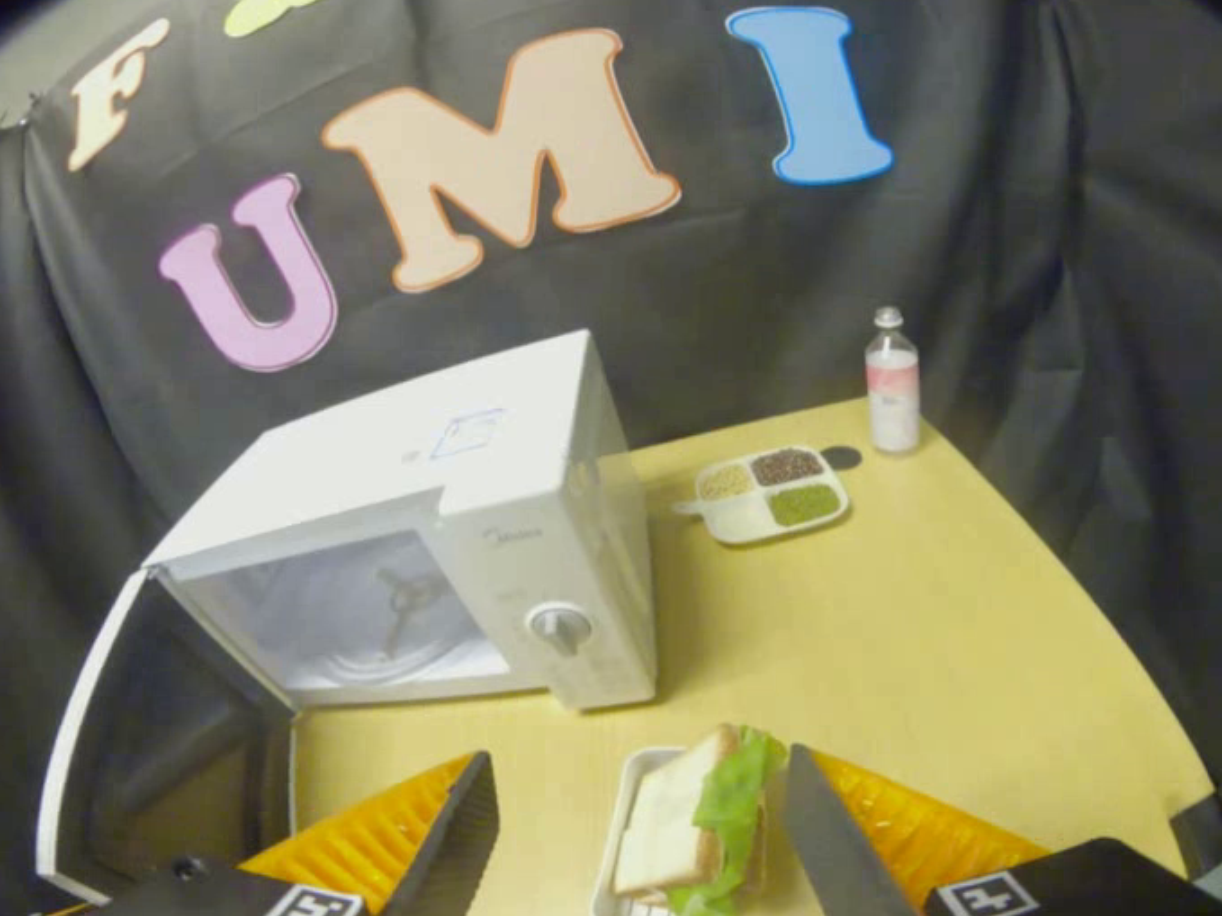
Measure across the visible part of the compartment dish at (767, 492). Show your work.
Real span ~ 17.5 cm
Edges: (692, 513), (839, 478)
Span in the image = sqrt((839 - 692)**2 + (513 - 478)**2) = 151 px
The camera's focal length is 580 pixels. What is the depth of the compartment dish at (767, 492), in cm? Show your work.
Distance from the camera = focal length * real span / span in the image = 580 * 17.5 / 151 = 67.2 cm
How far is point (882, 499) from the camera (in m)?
0.589
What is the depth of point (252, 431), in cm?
75.5
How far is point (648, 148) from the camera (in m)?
0.539
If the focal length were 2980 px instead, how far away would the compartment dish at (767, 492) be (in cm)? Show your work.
Distance from the camera = focal length * real span / span in the image = 2980 * 17.5 / 151 = 345.4 cm
